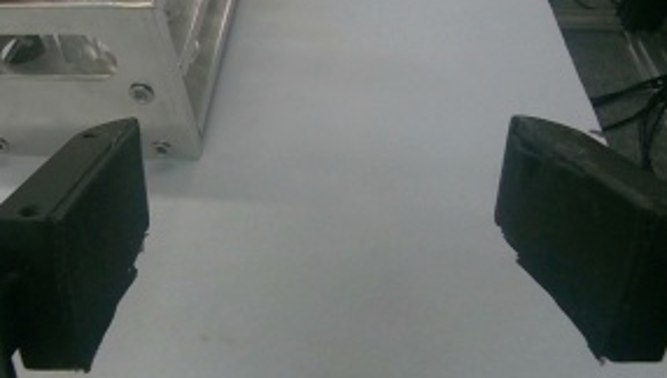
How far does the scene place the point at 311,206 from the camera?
0.190 metres

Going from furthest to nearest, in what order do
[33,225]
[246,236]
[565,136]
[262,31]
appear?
1. [262,31]
2. [246,236]
3. [565,136]
4. [33,225]

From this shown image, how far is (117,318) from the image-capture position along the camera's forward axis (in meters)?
0.162

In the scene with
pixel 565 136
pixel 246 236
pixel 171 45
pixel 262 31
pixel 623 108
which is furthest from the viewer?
pixel 623 108

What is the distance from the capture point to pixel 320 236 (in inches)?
7.18

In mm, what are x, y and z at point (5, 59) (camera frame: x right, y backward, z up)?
(-116, -167, 46)

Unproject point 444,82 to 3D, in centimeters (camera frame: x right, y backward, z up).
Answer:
(4.9, -23.0, 4.8)

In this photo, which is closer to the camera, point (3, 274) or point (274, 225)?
point (3, 274)

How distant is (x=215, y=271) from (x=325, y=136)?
0.072 m

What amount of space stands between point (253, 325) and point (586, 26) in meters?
1.452

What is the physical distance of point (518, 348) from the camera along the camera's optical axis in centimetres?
16.1

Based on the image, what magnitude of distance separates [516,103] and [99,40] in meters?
0.168

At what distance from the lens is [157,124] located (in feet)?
0.608

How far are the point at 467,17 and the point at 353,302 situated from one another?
16.5cm

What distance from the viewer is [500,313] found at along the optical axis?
0.168 m

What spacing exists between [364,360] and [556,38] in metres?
0.182

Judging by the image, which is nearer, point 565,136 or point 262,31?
point 565,136

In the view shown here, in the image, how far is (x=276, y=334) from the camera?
6.33 inches

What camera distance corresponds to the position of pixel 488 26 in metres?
0.254

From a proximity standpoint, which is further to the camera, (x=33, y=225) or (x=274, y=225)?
(x=274, y=225)

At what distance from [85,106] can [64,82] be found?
1.3 cm

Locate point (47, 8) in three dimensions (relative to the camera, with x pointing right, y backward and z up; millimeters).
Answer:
(-87, -143, 55)

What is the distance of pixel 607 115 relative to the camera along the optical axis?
46.43 inches
